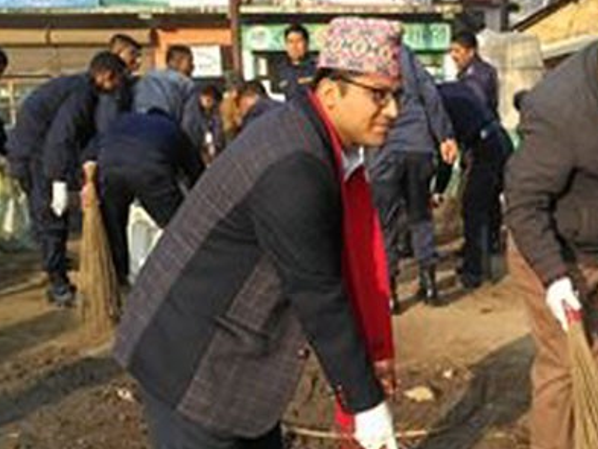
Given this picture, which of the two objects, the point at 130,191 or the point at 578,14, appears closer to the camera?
the point at 130,191

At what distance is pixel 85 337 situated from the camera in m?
6.26

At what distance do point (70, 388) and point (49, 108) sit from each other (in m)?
2.69

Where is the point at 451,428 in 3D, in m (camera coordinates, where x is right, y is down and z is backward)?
(0.67, 0.90, -4.66)

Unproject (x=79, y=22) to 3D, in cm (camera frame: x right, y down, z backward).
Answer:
(-589, -547, -3065)

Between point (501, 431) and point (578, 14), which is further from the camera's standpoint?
point (578, 14)

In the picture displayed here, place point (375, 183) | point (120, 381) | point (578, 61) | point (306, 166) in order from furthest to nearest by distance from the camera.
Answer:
point (375, 183) > point (120, 381) > point (578, 61) > point (306, 166)

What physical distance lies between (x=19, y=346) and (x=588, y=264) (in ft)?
12.4

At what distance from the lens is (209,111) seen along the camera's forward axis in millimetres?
10085

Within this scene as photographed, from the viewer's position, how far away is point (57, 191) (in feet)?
22.8

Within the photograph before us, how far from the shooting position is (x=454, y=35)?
8.30 metres

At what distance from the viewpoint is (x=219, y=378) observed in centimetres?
248

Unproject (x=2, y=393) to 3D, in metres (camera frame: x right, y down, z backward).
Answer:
(-1.43, 0.82, -5.35)

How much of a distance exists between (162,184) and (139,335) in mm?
3680

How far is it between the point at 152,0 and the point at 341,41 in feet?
93.5

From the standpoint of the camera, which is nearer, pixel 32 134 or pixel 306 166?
pixel 306 166

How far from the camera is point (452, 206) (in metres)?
9.79

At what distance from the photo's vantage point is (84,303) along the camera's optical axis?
6.31 metres

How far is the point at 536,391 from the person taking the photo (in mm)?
3521

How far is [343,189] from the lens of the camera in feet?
8.03

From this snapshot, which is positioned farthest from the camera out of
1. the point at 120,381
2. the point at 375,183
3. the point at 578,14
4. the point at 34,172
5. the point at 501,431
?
the point at 578,14

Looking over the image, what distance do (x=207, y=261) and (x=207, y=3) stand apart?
2792 centimetres

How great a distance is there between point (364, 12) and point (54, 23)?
8519 mm
